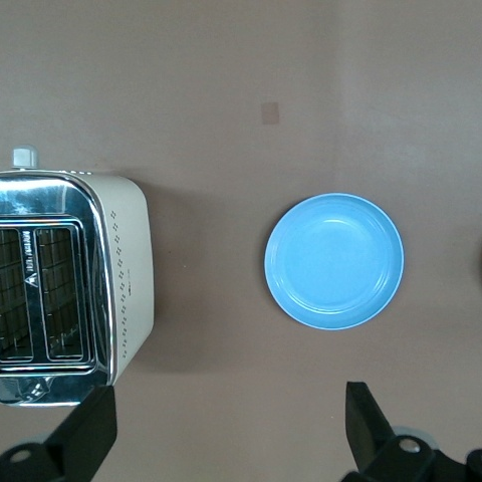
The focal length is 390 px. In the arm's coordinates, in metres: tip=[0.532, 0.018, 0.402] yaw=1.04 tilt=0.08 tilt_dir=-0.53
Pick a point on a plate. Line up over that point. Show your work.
Plate: at (333, 258)
Going straight down, the gripper lands at: (251, 241)
Gap right in the image ≈ 0.120 m
Gap up in the image ≈ -0.026 m
Image right, in the arm's axes = (cos(yaw), sin(yaw)) = (cos(1.04), sin(1.04)) = (0.506, 0.862)
Image up, in the arm's axes = (-sin(yaw), cos(yaw)) = (-0.862, 0.506)
Move = gap right × image right + gap up × image up = 0.120 × (0.506, 0.862) + (-0.026) × (-0.862, 0.506) = (0.083, 0.090) m
Target = tip + move = (0.532, 0.018) + (0.083, 0.090) = (0.615, 0.108) m
Distance to move = √(0.083² + 0.090²) = 0.122 m
Lined up already (within 0.02 m)? 0.122 ≥ 0.02, so no
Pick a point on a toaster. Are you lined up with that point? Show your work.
Toaster: at (52, 251)
Going straight down, the gripper lands at: (251, 241)
Gap right in the image ≈ -0.204 m
Gap up in the image ≈ 0.019 m, after correcting for the viewing angle (in raw pixels, the point is below the landing spot)
Image right, in the arm's axes = (cos(yaw), sin(yaw)) = (cos(1.04), sin(1.04)) = (0.506, 0.862)
Image up, in the arm's axes = (-sin(yaw), cos(yaw)) = (-0.862, 0.506)
Move = gap right × image right + gap up × image up = -0.204 × (0.506, 0.862) + 0.019 × (-0.862, 0.506) = (-0.120, -0.166) m
Target = tip + move = (0.532, 0.018) + (-0.120, -0.166) = (0.412, -0.148) m
Distance to move = √((-0.120)² + (-0.166)²) = 0.205 m
Lined up (within 0.02 m)? 0.205 ≥ 0.02, so no
